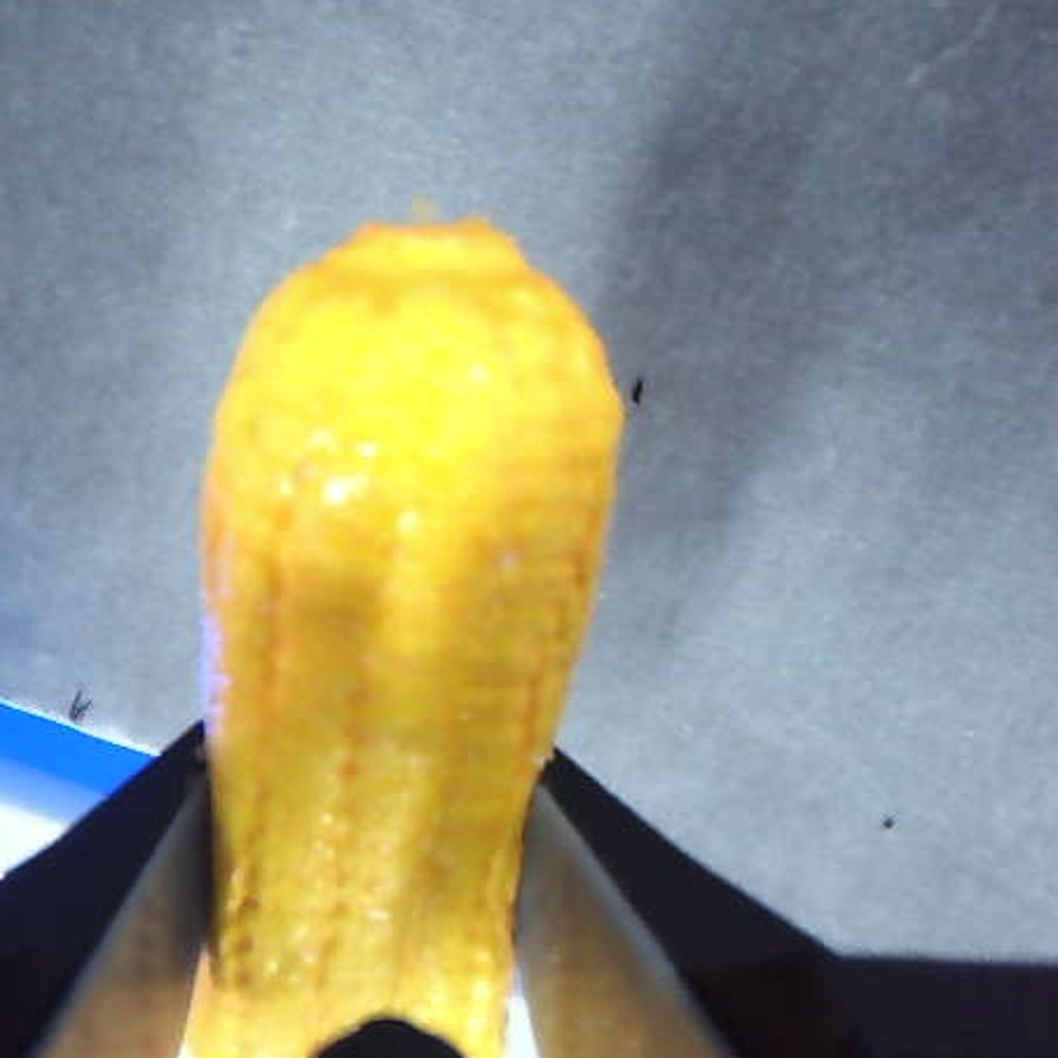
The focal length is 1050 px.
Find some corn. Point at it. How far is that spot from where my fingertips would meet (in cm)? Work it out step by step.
Where the fingertips would meet: pixel (373, 750), depth ≈ 13.4 cm
Corn: pixel (410, 478), depth ≈ 9.1 cm
Ahead = object depth − fingertip depth = 9.1 − 13.4 = -4.3 cm
Right of the fingertips ≈ 0.3 cm
Down from the fingertips ≈ -3.2 cm
Straight-line distance = √(ahead² + right² + down²) = √((-4.3)² + 0.3² + (-3.2)²) = 5.4 cm
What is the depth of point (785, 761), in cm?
26.7
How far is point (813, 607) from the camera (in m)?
0.26
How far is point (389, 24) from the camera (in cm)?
24.0
